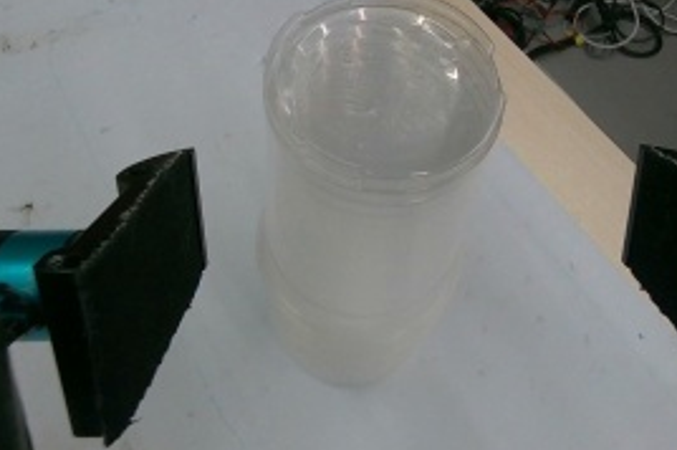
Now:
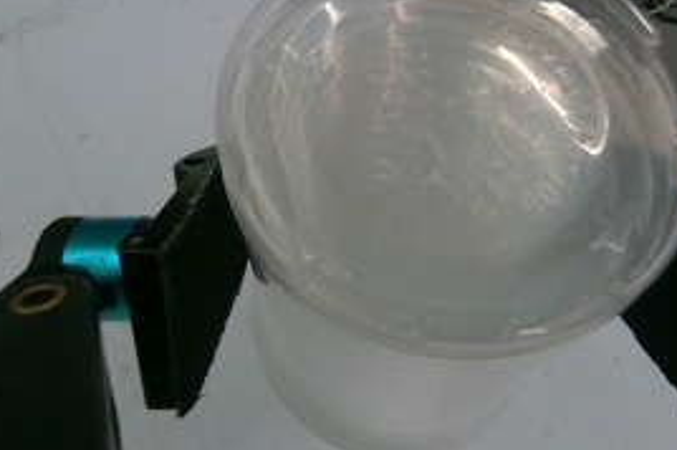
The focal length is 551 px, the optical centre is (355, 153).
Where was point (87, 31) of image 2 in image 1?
[108, 42]
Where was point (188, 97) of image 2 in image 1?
[194, 100]
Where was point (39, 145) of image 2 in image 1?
[67, 136]
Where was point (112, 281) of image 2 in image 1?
on the gripper
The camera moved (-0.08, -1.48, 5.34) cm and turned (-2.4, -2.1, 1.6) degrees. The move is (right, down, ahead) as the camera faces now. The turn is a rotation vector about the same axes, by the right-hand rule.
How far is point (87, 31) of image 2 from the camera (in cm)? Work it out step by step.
In image 1: (108, 42)
Lens distortion: small
With the camera's turn undone = (108, 42) rotated by (2.4, 2.1, -1.6) degrees = (126, 26)
Disparity in x = 126 - 87 = 39 px
Pixels from centre = 126 - 355 = -229 px
Depth = (focal length * move right - pixels from centre * move ahead) / disparity = (551 * (-0.08) - (-229) * 5.34) / 39 = (-44.08 - (-1222.86)) / 39 = 1178.78 / 39 = 30.2 cm
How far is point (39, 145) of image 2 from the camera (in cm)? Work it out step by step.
In image 1: (67, 136)
Lens distortion: small
With the camera's turn undone = (67, 136) rotated by (2.4, 2.1, -1.6) degrees = (91, 121)
Disparity in x = 91 - 39 = 52 px
Pixels from centre = 91 - 355 = -264 px
Depth = (focal length * move right - pixels from centre * move ahead) / disparity = (551 * (-0.08) - (-264) * 5.34) / 52 = (-44.08 - (-1409.76)) / 52 = 1365.68 / 52 = 26.3 cm
